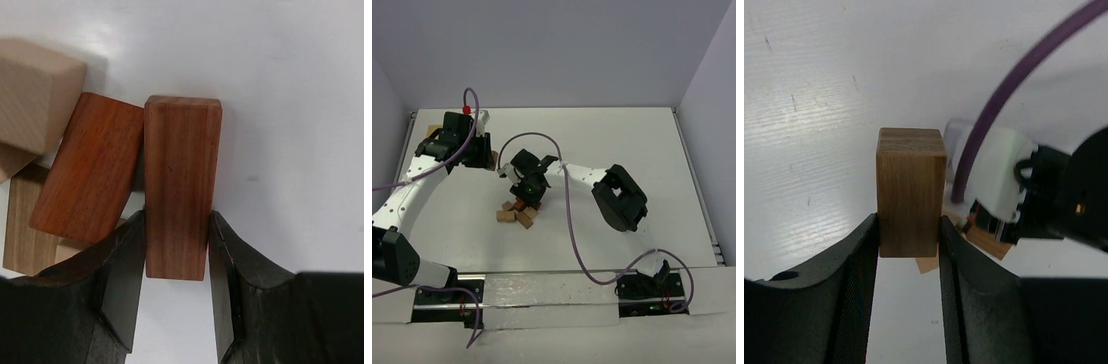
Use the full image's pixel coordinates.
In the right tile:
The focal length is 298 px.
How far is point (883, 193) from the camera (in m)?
0.132
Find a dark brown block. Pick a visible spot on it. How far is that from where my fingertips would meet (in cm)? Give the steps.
Where the fingertips would meet: pixel (908, 219), depth ≈ 14.9 cm
Dark brown block: pixel (910, 189), depth ≈ 13.1 cm
Forward = object depth − fingertip depth = 13.1 − 14.9 = -1.8 cm
Right of the fingertips ≈ 0.2 cm
Down from the fingertips ≈ -1.5 cm
Straight-line distance = √(forward² + right² + down²) = √((-1.8)² + 0.2² + (-1.5)²) = 2.4 cm
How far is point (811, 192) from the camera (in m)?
0.314
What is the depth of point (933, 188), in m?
0.131
